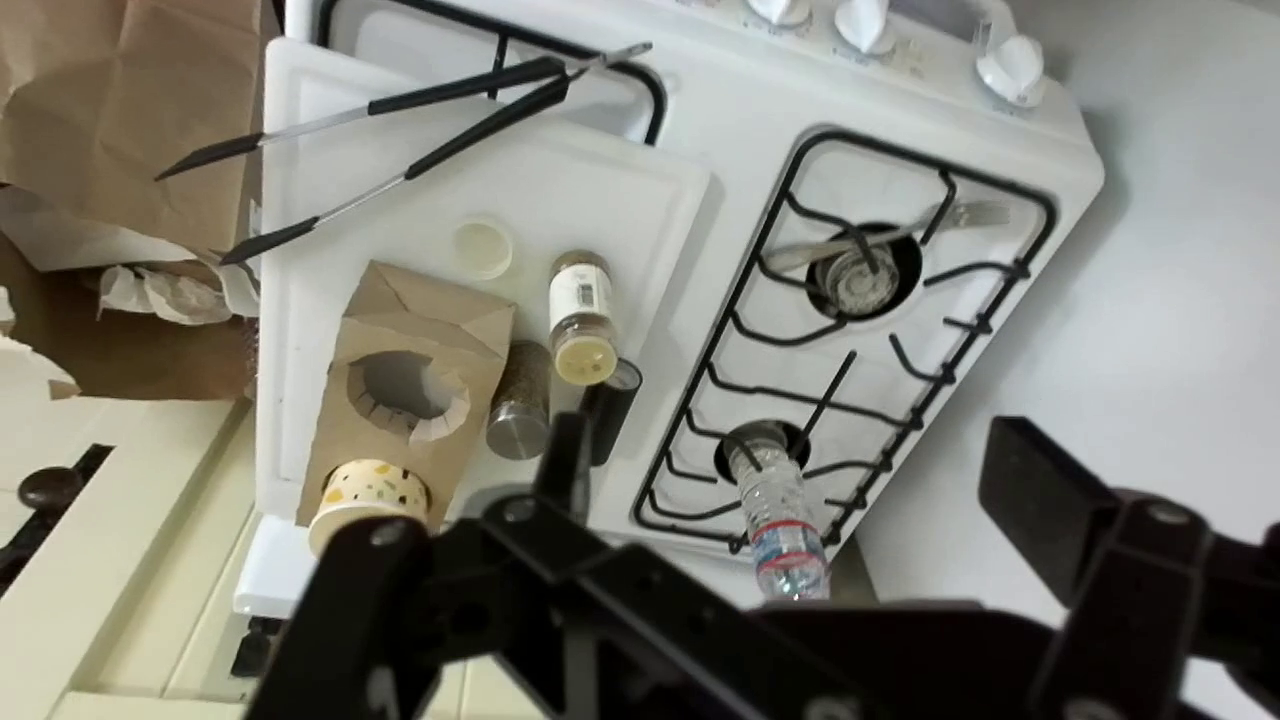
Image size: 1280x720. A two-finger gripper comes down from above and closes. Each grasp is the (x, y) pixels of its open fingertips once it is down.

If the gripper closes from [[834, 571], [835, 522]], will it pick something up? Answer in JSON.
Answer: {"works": false, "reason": "slips"}

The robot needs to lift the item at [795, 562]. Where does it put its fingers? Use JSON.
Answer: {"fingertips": [[745, 568], [834, 548]]}

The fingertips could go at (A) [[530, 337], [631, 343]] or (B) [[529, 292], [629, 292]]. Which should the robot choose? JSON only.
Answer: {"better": "A", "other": "slips"}

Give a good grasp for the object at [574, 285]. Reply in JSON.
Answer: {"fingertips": [[533, 332], [629, 327]]}

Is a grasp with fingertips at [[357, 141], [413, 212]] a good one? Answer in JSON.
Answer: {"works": false, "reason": "off_balance"}

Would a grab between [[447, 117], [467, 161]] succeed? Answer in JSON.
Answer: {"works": true}

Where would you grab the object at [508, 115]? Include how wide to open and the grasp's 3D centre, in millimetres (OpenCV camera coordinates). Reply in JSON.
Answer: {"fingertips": [[451, 114], [478, 157]], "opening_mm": 31, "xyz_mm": [-116, -146, 473]}

